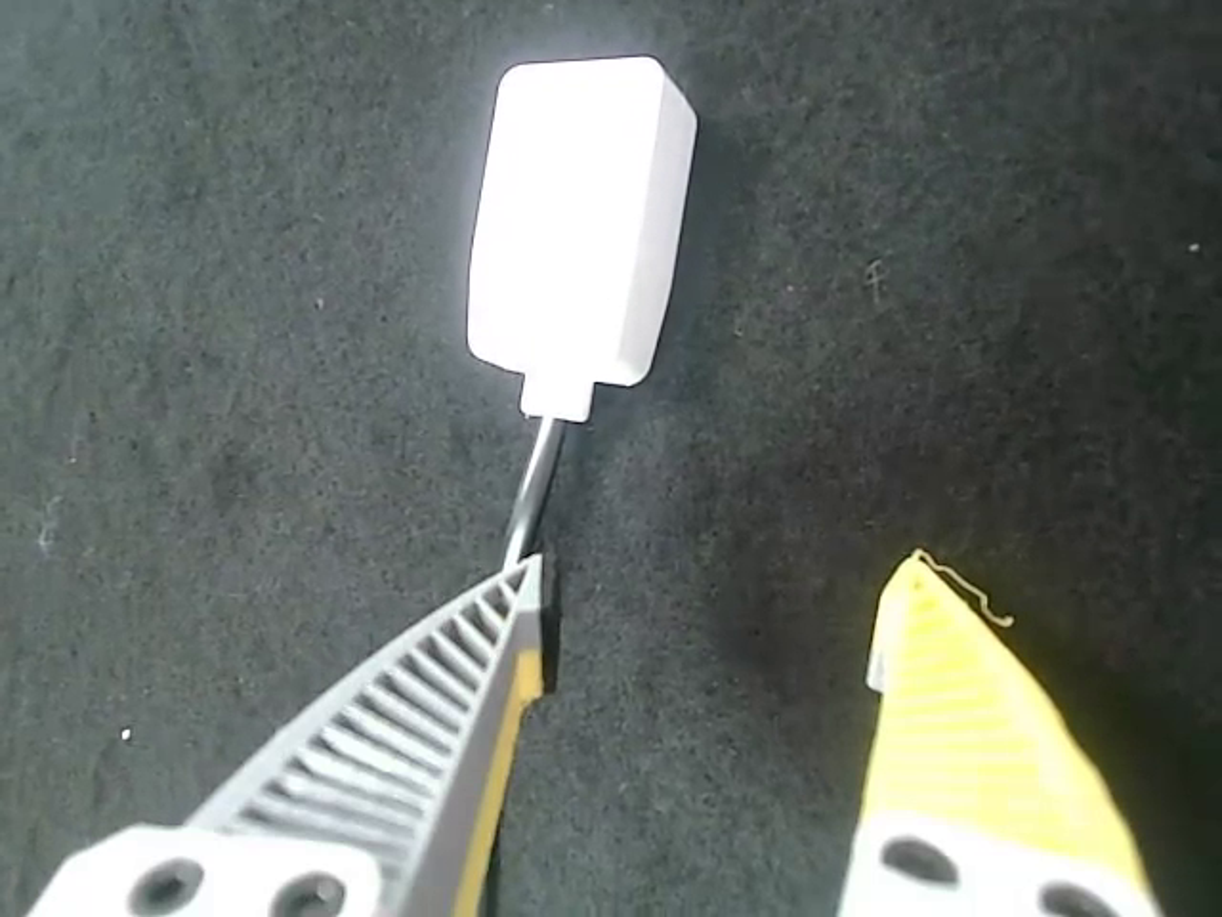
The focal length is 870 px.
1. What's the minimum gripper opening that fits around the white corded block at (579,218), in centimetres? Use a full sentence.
In reality, the white corded block at (579,218) is 3.4 centimetres wide.
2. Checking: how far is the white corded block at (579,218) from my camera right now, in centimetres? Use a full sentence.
Along the camera's viewing axis, the white corded block at (579,218) is 13.7 centimetres out.
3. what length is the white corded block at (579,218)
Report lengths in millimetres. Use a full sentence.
Based on the photo, the length of the white corded block at (579,218) is estimated at 57 millimetres.
